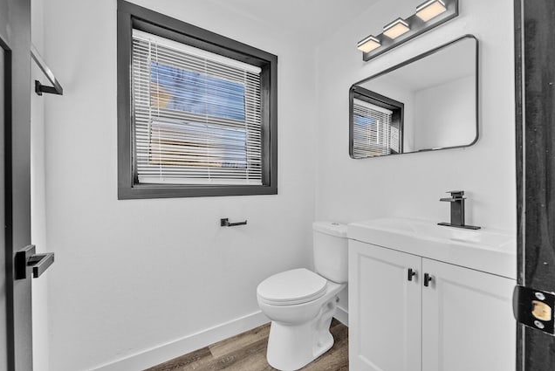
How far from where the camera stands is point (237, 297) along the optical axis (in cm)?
190

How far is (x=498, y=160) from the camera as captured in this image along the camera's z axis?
1216 millimetres

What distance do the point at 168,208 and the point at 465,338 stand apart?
163cm

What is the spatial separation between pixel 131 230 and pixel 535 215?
1710 mm

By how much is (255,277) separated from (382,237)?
3.60 ft

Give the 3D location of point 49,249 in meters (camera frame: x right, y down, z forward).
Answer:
(-1.16, 0.32, 1.28)

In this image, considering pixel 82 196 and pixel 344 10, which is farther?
pixel 344 10

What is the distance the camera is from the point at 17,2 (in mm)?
620

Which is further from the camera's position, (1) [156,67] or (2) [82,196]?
(1) [156,67]

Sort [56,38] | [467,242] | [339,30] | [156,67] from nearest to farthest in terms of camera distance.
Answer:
[467,242] < [56,38] < [156,67] < [339,30]

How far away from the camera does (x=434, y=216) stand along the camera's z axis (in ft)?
4.81

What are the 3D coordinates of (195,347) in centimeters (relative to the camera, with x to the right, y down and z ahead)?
(-55, 109, 170)

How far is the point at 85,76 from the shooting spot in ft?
4.50

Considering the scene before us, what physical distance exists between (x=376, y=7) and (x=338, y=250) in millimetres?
1722

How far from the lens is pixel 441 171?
4.71ft

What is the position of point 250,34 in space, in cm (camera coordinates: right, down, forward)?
(-21, -115, 192)

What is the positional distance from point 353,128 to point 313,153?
47 cm

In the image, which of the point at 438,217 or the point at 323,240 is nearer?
the point at 438,217

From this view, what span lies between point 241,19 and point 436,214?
1878 millimetres

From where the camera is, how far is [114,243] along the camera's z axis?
146cm

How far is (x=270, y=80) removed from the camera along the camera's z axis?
2037 mm

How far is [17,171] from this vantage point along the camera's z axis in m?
0.61

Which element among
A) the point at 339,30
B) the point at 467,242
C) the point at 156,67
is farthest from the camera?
the point at 339,30
